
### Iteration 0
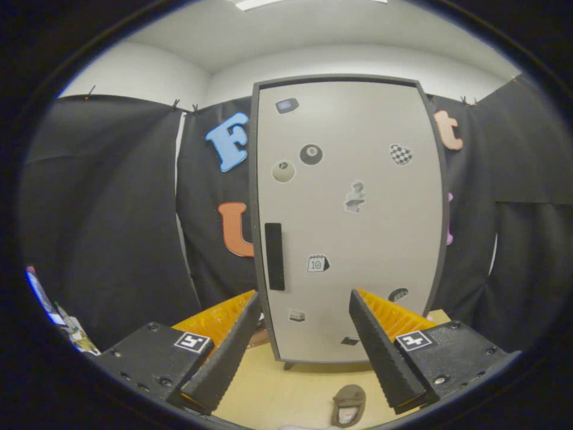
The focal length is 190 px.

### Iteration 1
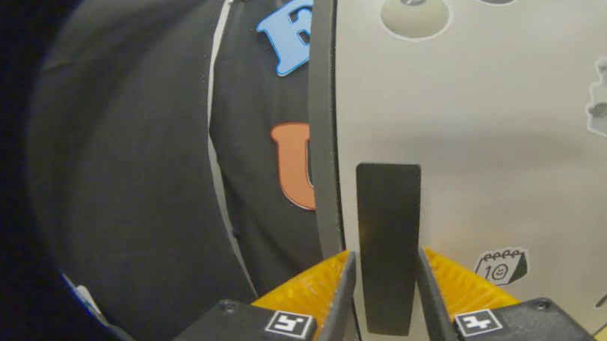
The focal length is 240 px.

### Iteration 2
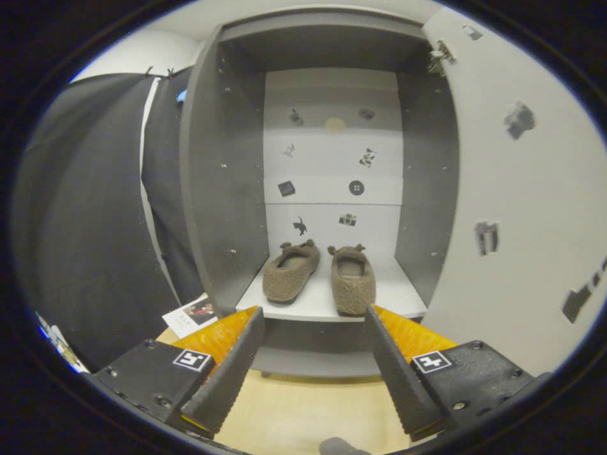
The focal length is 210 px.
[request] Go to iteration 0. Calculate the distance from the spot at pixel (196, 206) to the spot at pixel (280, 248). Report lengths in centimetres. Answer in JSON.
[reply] {"result_cm": 78}
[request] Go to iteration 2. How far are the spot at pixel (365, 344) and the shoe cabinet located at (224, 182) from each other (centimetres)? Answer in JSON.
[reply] {"result_cm": 52}
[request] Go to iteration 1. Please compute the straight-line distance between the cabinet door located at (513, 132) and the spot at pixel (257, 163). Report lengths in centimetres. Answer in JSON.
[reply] {"result_cm": 75}
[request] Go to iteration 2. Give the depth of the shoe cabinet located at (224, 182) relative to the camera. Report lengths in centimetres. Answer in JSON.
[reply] {"result_cm": 31}
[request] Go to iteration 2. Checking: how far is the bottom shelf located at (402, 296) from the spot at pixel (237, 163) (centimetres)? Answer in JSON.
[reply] {"result_cm": 43}
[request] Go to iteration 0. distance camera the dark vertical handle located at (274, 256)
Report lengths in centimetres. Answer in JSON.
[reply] {"result_cm": 35}
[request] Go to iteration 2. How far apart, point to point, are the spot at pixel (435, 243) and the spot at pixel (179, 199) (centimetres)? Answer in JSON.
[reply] {"result_cm": 90}
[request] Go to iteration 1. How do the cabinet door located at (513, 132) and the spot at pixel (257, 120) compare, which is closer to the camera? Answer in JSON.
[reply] {"result": "cabinet door located at (513, 132)"}
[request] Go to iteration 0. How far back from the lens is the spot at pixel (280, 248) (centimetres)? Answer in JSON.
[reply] {"result_cm": 35}
